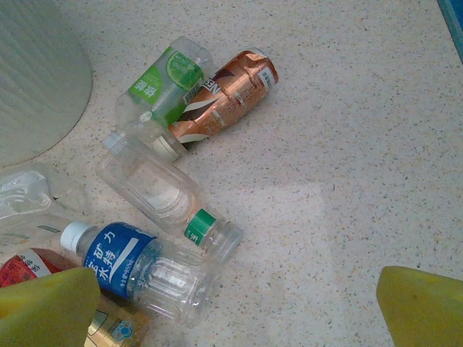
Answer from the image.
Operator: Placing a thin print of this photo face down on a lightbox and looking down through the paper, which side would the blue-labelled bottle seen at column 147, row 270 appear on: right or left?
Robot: right
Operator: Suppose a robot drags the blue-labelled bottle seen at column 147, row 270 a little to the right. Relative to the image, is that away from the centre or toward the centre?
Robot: toward the centre
